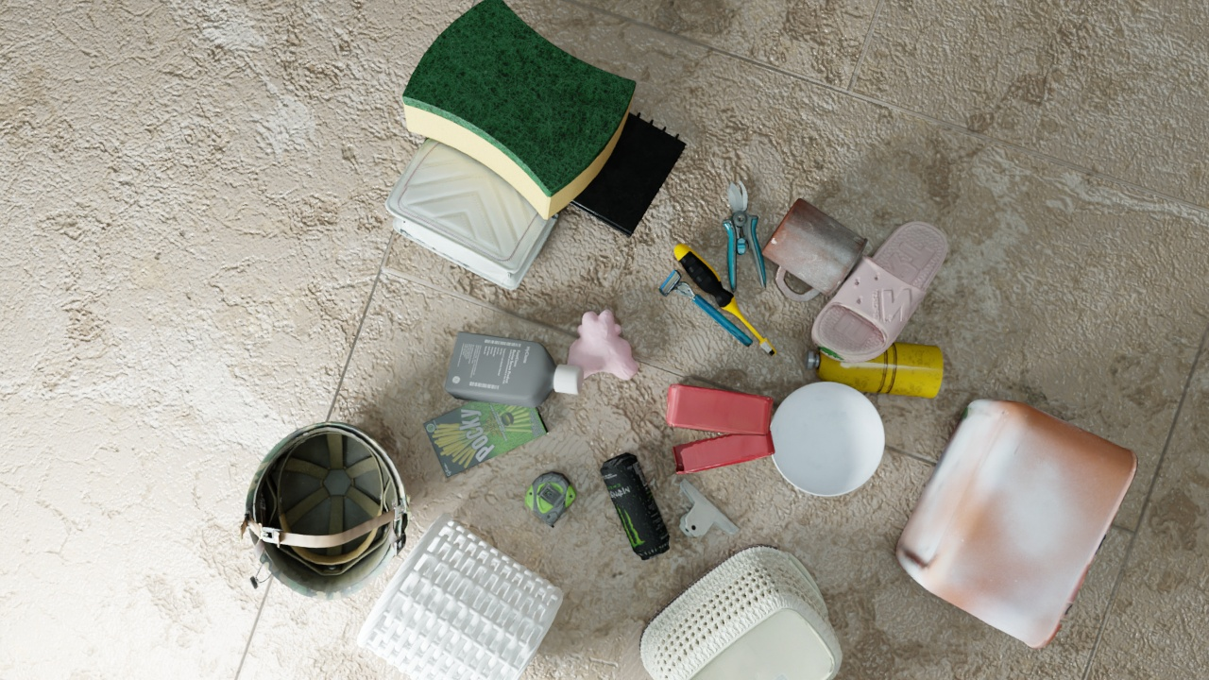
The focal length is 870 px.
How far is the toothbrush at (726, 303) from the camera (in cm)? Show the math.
Edge pixels: (676, 244), (773, 355)
Physical span across the line of sight: about 19.6 cm
Span in the image = sqrt((773 - 676)^2 + (355 - 244)^2) = 147 px
Distance from the camera = focal length * physical span / span in the image = 870 * 19.6 / 147 = 116.0 cm
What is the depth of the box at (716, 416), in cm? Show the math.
Edge pixels: (666, 419), (771, 419)
Physical span across the line of sight: about 13.3 cm
Span in the image = 771 - 666 = 105 px
Distance from the camera = focal length * physical span / span in the image = 870 * 13.3 / 105 = 110.2 cm
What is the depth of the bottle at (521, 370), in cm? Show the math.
Edge pixels: (449, 363), (580, 381)
Physical span across the line of sight: about 17.3 cm
Span in the image = sqrt((580 - 449)^2 + (381 - 363)^2) = 132 px
Distance from the camera = focal length * physical span / span in the image = 870 * 17.3 / 132 = 114.0 cm
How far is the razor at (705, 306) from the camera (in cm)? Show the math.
Edge pixels: (669, 274), (748, 346)
Physical span across the line of sight: about 14.4 cm
Span in the image = sqrt((748 - 669)^2 + (346 - 274)^2) = 107 px
Distance from the camera = focal length * physical span / span in the image = 870 * 14.4 / 107 = 117.1 cm
